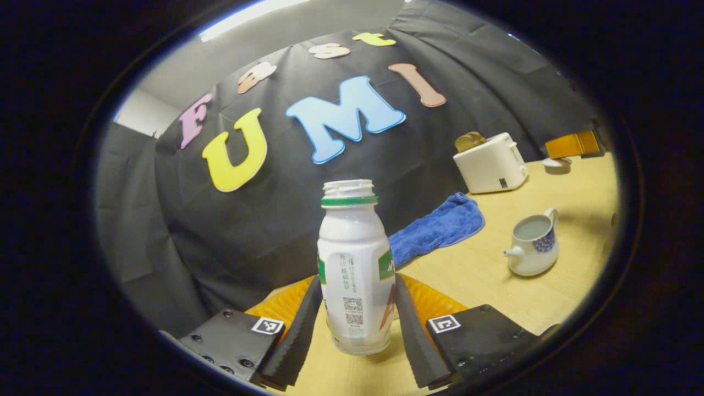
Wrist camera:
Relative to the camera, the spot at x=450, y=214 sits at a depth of 411 millimetres.
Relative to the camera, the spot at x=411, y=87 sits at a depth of 550 millimetres.
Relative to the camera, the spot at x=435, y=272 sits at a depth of 258 millimetres.
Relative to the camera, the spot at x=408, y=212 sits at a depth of 558 millimetres.
